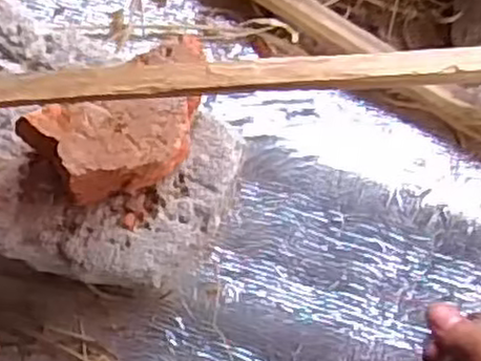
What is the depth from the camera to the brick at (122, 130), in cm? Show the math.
Opposite edges: (22, 139), (203, 45)
Actual size across the view ~ 11.9 cm
Size in pixels = sqrt((203 - 22)**2 + (139 - 45)**2) = 204 px
Focal length ~ 730 px
Distance = focal length * actual size / size in pixels = 730 * 11.9 / 204 = 42.6 cm
